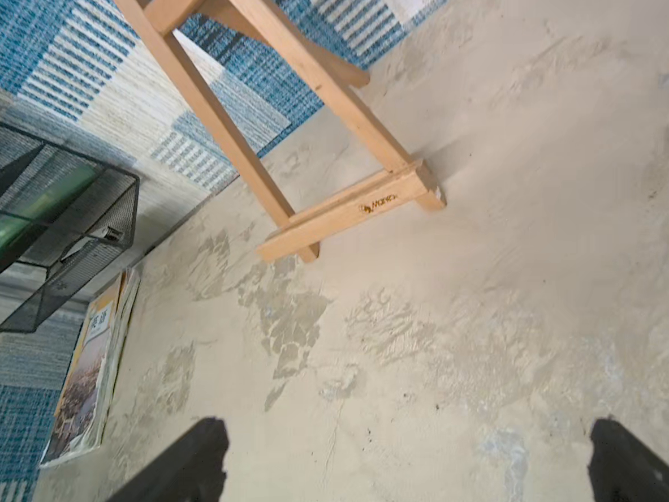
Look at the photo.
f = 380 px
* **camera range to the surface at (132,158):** 64.4cm.
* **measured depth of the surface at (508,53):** 32.5cm.
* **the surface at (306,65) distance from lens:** 28.1cm.
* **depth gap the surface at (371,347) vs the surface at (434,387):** 5.5cm.
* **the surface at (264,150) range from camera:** 62.3cm.
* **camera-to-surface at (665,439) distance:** 17.3cm.
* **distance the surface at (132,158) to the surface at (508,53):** 56.2cm.
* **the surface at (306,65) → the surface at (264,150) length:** 35.3cm.
